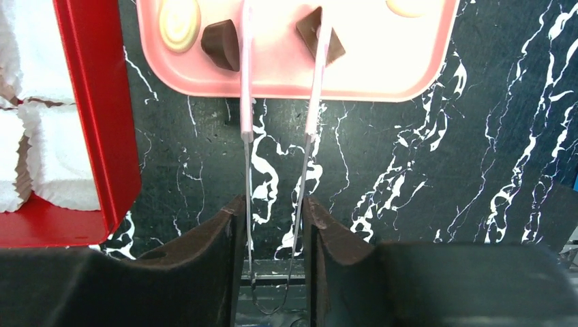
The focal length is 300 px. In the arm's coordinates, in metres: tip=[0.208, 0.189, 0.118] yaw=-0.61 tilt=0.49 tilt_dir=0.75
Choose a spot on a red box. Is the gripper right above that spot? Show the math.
Red box: pixel (45, 225)
Going straight down, the gripper lands at: (263, 138)
Offset right in the picture: about -0.160 m
Offset up in the picture: about -0.046 m
Picture right, in the arm's axes = (cos(yaw), sin(yaw)) = (cos(-0.61), sin(-0.61)) = (0.820, -0.573)
Picture up, in the arm's axes = (-sin(yaw), cos(yaw)) = (0.573, 0.820)
Move = offset right * picture right + offset up * picture up = -0.160 * (0.820, -0.573) + (-0.046) * (0.573, 0.820) = (-0.158, 0.054) m
New position = tip + move = (0.208, 0.189) + (-0.158, 0.054) = (0.050, 0.243) m
Length of the move = sqrt((-0.158)^2 + 0.054^2) = 0.167 m
Lined up (within 0.02 m)? 0.167 >= 0.02, so no
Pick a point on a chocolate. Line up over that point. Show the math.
Chocolate: pixel (219, 41)
Going straight down, the gripper lands at: (263, 138)
Offset right in the picture: about -0.028 m
Offset up in the picture: about 0.075 m
Picture right, in the arm's axes = (cos(yaw), sin(yaw)) = (cos(-0.61), sin(-0.61)) = (0.820, -0.573)
Picture up, in the arm's axes = (-sin(yaw), cos(yaw)) = (0.573, 0.820)
Move = offset right * picture right + offset up * picture up = -0.028 * (0.820, -0.573) + 0.075 * (0.573, 0.820) = (0.020, 0.078) m
New position = tip + move = (0.208, 0.189) + (0.020, 0.078) = (0.228, 0.267) m
Length of the move = sqrt(0.020^2 + 0.078^2) = 0.081 m
Lined up to begin with (within 0.02 m)? 0.081 >= 0.02, so no
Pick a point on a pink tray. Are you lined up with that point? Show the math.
Pink tray: pixel (386, 69)
Going straight down, the gripper lands at: (263, 138)
Offset right in the picture: about 0.099 m
Offset up in the picture: about 0.054 m
Picture right, in the arm's axes = (cos(yaw), sin(yaw)) = (cos(-0.61), sin(-0.61)) = (0.820, -0.573)
Picture up, in the arm's axes = (-sin(yaw), cos(yaw)) = (0.573, 0.820)
Move = offset right * picture right + offset up * picture up = 0.099 * (0.820, -0.573) + 0.054 * (0.573, 0.820) = (0.112, -0.012) m
New position = tip + move = (0.208, 0.189) + (0.112, -0.012) = (0.320, 0.177) m
Length of the move = sqrt(0.112^2 + (-0.012)^2) = 0.113 m
Lined up (within 0.02 m)? 0.113 >= 0.02, so no
